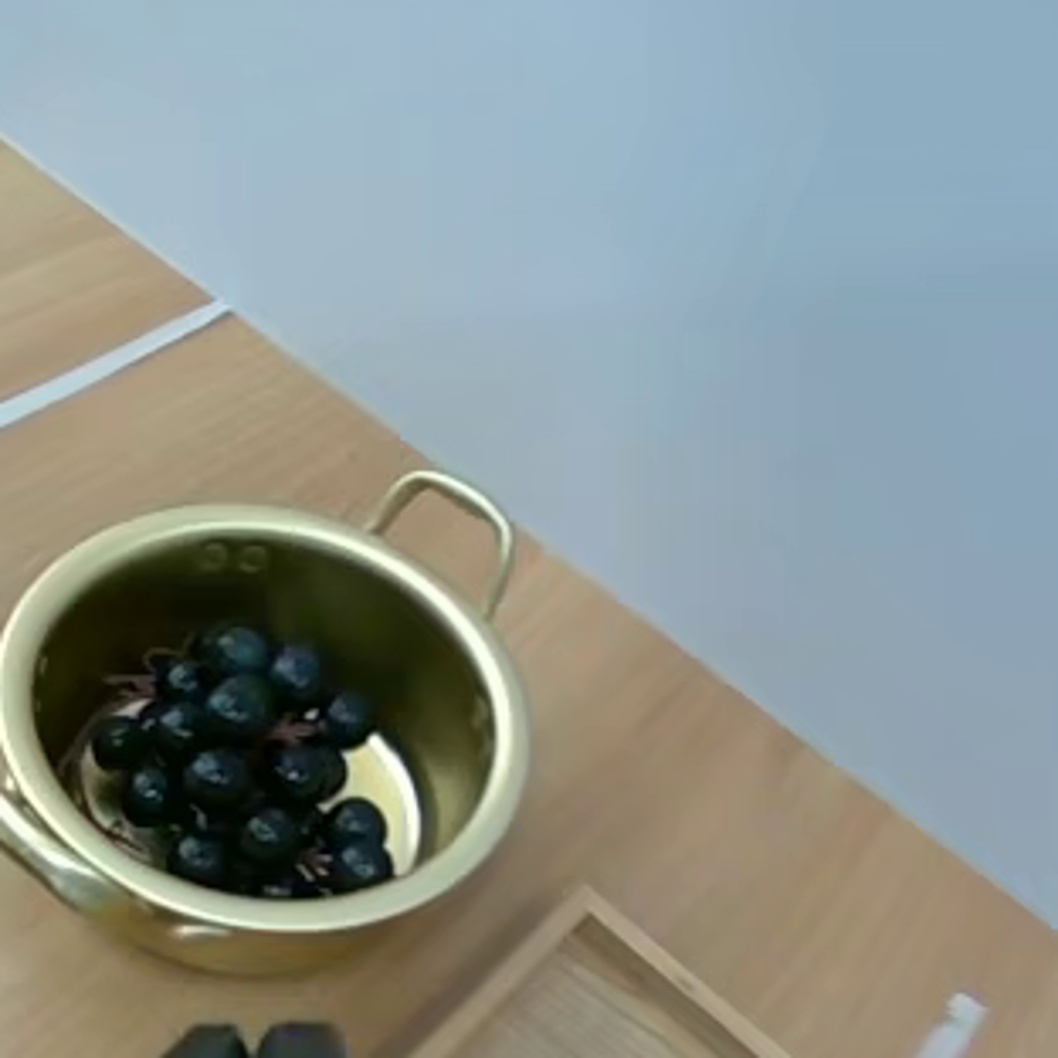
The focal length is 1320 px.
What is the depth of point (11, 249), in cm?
62.6
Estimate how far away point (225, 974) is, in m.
0.421
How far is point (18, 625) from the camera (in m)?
0.401
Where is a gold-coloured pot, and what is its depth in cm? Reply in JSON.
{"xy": [154, 578], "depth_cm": 44.4}
